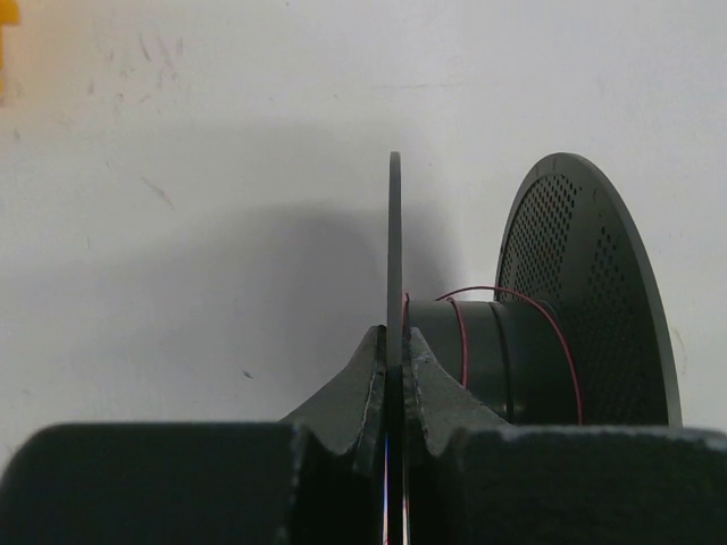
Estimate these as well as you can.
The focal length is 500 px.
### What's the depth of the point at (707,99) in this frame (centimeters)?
roughly 39.2 cm

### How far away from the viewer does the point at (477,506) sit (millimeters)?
roughly 30 mm

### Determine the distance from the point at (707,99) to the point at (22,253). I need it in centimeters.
roughly 50.9 cm

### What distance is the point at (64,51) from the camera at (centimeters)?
roughly 30.1 cm

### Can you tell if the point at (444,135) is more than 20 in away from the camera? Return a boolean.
false

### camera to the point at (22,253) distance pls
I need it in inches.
roughly 11.2 in

